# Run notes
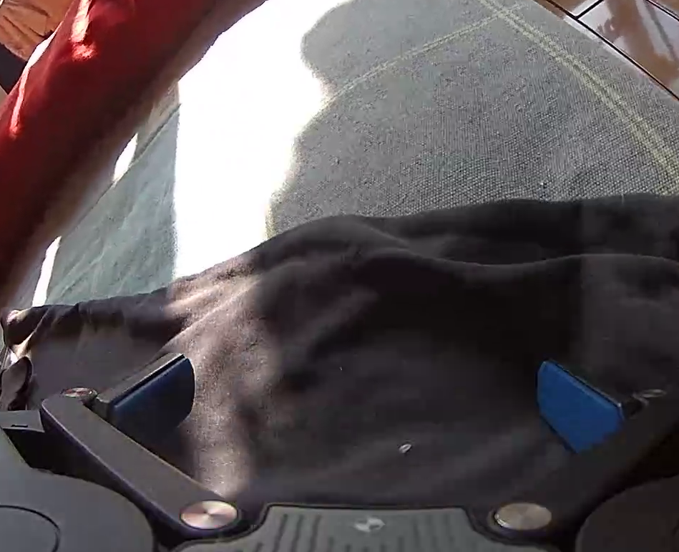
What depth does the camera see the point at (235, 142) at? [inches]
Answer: Approximately 12.5in.
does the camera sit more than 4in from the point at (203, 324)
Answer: Yes.
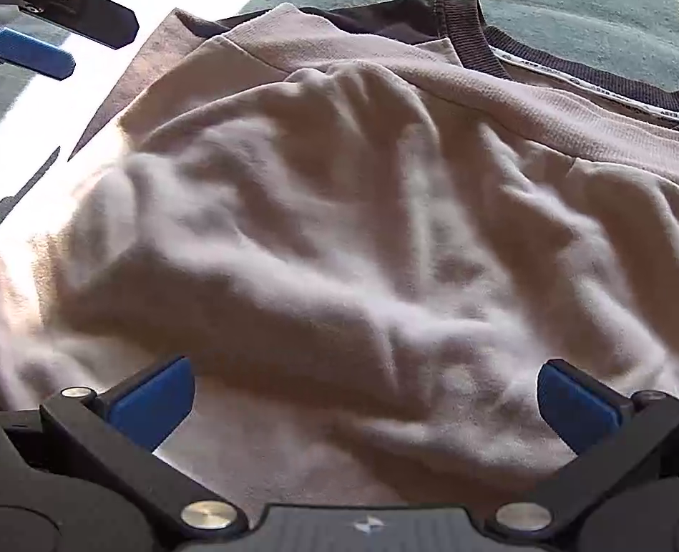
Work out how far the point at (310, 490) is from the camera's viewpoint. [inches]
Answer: Depth: 6.9in.
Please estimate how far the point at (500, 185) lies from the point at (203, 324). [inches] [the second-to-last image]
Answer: Estimated: 5.1in.
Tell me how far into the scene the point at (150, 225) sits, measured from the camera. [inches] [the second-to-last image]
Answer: It's 13.7in away.
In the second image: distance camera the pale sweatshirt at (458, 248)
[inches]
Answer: 7.7in, roughly.
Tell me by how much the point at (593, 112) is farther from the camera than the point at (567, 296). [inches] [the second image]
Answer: Around 1.5in, I think.
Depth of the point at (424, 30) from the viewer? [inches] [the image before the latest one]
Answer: The point at (424, 30) sits about 10.4in away.
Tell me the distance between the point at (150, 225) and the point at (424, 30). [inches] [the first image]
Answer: 8.6in or so.
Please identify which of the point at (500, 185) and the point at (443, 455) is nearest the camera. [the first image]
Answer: The point at (443, 455) is closer to the camera.
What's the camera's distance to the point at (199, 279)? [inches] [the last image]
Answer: The camera is 7.9in from the point at (199, 279).
